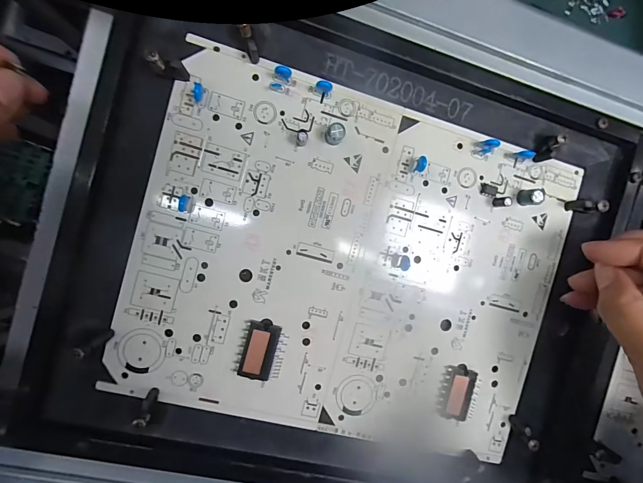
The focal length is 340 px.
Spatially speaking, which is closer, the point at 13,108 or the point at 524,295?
the point at 13,108

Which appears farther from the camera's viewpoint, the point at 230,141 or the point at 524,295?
the point at 524,295

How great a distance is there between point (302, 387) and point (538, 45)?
257 mm

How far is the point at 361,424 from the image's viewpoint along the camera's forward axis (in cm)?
21.7

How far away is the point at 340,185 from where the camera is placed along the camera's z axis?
0.671ft

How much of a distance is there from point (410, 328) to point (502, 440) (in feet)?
0.344

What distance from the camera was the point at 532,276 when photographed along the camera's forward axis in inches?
8.91

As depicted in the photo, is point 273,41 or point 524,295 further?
point 524,295

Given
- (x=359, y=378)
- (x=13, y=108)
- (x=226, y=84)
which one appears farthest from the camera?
(x=359, y=378)

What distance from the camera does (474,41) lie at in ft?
0.671

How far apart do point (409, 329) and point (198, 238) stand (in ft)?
0.464

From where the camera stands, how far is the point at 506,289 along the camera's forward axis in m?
0.224

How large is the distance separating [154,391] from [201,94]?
0.560 ft

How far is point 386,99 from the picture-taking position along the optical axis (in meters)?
0.206

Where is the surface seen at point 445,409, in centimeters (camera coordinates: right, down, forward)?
(8.1, 10.9, 21.9)

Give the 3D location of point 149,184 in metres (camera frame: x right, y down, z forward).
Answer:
(-0.096, -0.032, 0.188)

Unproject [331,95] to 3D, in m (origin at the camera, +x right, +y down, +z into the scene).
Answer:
(0.006, -0.086, 0.200)

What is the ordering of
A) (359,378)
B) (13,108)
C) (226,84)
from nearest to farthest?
(13,108), (226,84), (359,378)

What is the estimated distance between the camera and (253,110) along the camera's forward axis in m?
0.195

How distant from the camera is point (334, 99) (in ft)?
0.659

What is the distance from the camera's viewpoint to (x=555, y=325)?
0.228m

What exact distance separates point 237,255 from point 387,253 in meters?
0.092

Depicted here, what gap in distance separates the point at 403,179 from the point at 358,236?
1.77 inches
